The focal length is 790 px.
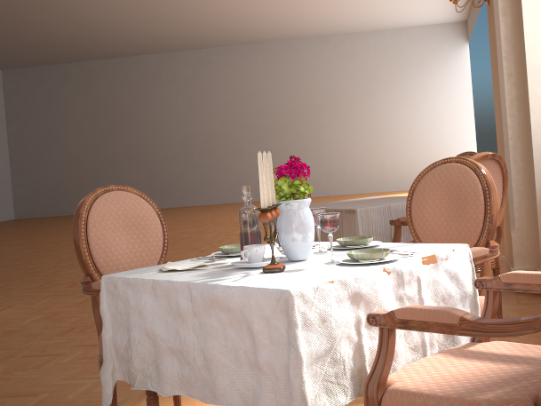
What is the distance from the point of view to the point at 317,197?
1943 centimetres

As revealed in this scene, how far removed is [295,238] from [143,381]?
0.57 metres

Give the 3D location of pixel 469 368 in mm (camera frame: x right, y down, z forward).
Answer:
(481, 399, 1898)

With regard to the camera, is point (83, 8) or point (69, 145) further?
point (69, 145)

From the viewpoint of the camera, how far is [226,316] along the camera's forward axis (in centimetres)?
195

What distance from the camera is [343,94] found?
19.5 metres

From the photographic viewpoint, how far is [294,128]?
19792mm

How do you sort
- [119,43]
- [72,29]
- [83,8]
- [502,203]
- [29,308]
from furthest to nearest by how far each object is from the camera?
1. [119,43]
2. [72,29]
3. [83,8]
4. [29,308]
5. [502,203]

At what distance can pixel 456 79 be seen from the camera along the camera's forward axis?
1891cm

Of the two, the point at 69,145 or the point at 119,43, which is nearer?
the point at 119,43

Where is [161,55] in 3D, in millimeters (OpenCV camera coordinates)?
(-2814, -3810, 20379)

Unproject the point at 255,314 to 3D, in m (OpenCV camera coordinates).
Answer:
(-0.03, 0.26, 1.87)

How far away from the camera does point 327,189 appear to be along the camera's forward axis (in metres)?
19.7

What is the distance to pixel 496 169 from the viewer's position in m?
4.04

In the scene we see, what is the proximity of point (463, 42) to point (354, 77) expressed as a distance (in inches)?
109

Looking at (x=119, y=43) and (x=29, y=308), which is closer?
(x=29, y=308)

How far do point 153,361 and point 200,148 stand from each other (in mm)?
18292

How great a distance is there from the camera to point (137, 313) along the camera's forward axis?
87.0 inches

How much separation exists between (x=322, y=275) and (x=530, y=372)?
0.54 m

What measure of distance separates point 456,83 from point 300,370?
18.0 m

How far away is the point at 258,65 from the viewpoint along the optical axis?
65.2 ft

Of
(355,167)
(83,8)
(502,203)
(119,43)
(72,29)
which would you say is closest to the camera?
(502,203)

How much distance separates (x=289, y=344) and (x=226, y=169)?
729 inches
